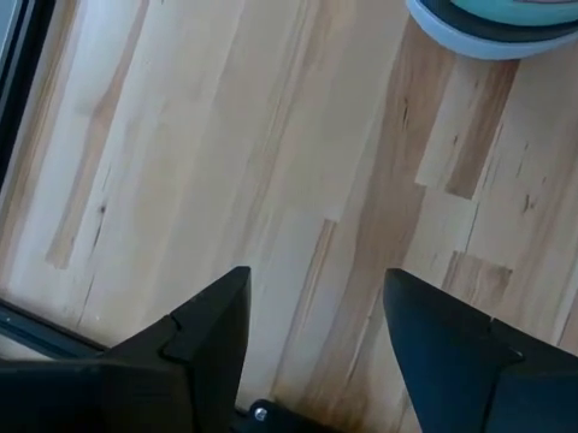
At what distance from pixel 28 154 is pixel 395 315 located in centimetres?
40.0

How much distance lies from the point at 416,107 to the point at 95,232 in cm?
29.8

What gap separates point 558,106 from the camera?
0.930 ft

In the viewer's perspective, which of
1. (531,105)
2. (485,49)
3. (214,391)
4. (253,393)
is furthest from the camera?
(253,393)

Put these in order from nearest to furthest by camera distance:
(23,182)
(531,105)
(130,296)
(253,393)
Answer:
(531,105)
(253,393)
(130,296)
(23,182)

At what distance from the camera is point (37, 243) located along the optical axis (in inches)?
14.48

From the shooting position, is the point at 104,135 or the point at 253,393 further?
the point at 104,135

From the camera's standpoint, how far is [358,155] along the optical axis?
0.311m

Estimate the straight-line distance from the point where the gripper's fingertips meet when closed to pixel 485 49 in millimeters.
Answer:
209

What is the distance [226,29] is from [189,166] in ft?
0.400

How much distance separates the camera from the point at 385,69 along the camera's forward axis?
1.011ft

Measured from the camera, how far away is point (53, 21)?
1.210 ft

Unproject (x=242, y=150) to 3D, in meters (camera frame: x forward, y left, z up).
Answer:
(0.330, 0.039, 0.055)

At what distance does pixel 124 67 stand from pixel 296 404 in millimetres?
331

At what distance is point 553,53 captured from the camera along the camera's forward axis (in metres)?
0.285

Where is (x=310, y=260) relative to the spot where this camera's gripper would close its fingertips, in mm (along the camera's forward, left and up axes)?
(208, -7, -16)

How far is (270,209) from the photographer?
1.064 ft

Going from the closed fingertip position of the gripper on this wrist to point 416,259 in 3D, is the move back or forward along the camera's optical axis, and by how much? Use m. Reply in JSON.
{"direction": "forward", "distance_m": 0.192}

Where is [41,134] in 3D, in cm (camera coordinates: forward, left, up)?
(36.9, 23.6, 7.9)

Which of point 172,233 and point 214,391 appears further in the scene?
point 172,233

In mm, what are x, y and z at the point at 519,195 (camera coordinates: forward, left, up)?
(288, -171, 16)

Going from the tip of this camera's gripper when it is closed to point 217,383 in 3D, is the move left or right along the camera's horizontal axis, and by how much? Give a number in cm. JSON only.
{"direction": "left", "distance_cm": 2.4}

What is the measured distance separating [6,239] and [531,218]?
46.2 centimetres

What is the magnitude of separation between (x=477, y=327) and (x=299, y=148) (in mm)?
264

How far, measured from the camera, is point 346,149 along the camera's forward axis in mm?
313

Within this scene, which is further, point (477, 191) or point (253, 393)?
point (253, 393)

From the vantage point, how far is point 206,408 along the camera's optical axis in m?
0.070
